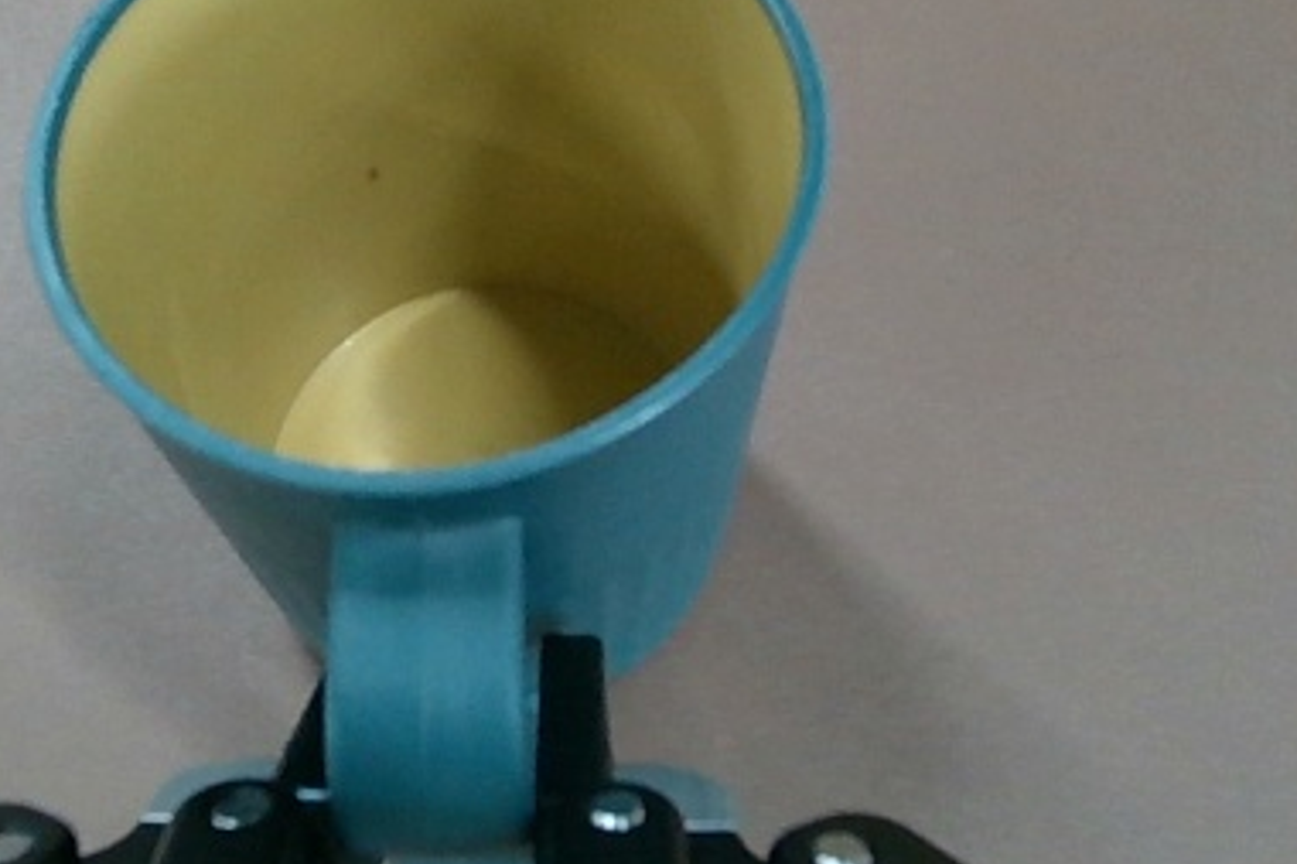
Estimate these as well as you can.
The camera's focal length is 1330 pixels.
Q1. Suppose the handle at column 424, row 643 gets flicked horizontally so it crosses the whole picture before leaving. Does it go left or right?
A1. right

Q2. If a sonar at the camera pinged, whose echo would come back first, the handle or the cup?
A2. the handle

Q3. If I add a logo on one half, which half makes it overlap the cup, left or right?
A3. left

